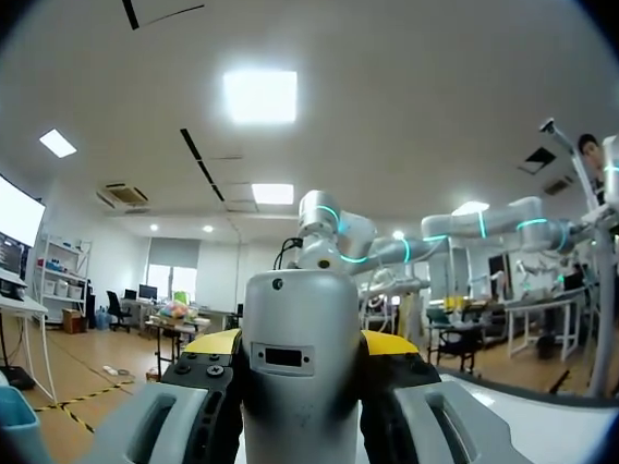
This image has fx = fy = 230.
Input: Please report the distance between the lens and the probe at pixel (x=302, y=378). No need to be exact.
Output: 8 cm.
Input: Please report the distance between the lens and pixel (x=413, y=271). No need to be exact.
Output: 221 cm.
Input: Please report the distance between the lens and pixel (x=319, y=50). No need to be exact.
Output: 131 cm.
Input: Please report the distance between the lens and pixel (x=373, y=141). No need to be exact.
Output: 230 cm.
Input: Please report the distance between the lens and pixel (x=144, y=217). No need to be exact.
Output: 376 cm.
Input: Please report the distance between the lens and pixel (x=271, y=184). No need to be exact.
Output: 318 cm.
